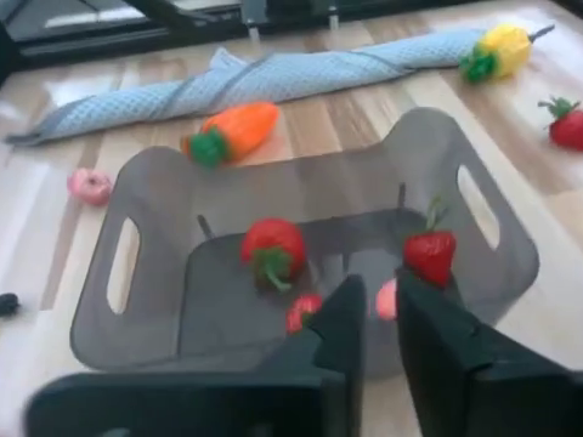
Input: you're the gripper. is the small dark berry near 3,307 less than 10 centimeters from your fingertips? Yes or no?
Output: No.
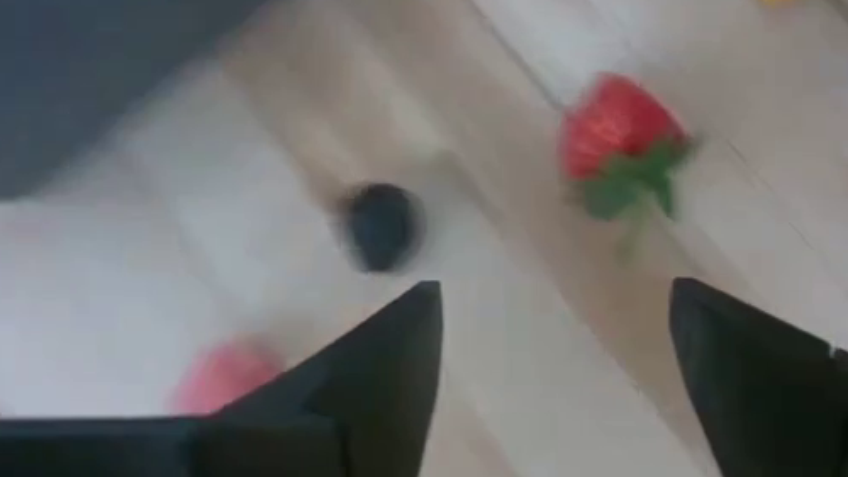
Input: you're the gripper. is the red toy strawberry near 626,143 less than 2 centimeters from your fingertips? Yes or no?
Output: No.
